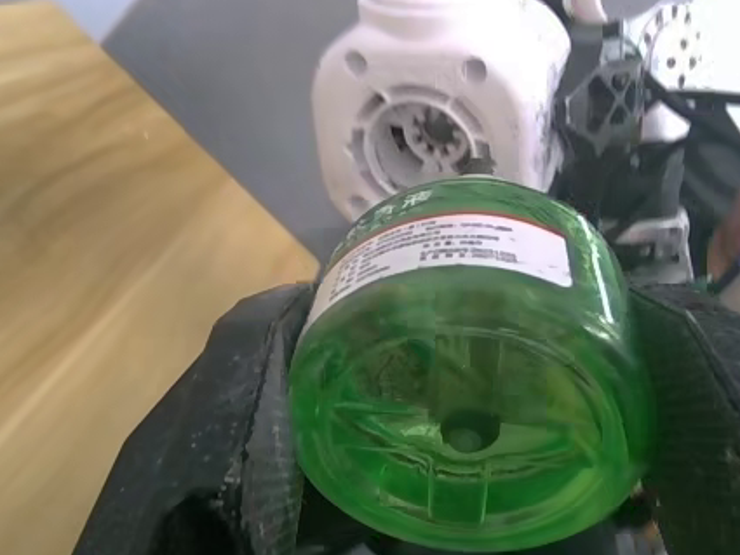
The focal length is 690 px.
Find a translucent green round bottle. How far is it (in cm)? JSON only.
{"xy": [470, 399], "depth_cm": 8.1}
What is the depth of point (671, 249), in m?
0.261
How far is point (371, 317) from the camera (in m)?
0.077
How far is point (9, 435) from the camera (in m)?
0.285
